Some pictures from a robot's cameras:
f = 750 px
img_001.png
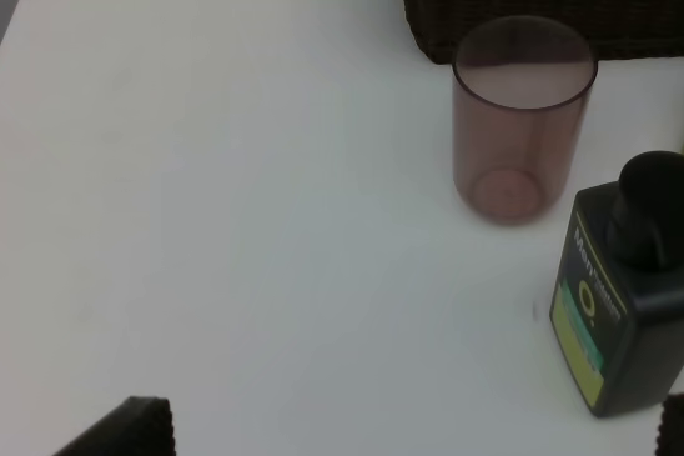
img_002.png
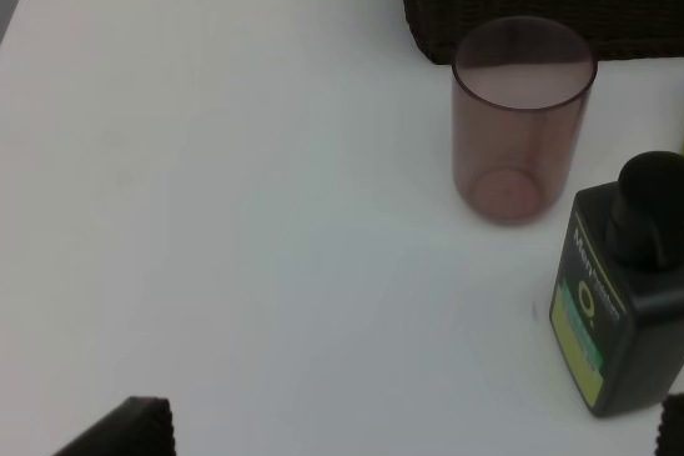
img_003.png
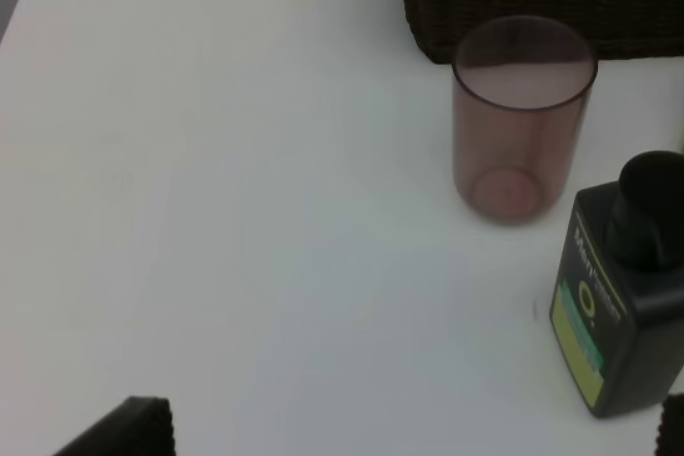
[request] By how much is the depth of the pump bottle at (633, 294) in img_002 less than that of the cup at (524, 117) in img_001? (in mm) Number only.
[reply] 68
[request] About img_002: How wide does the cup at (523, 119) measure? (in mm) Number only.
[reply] 62
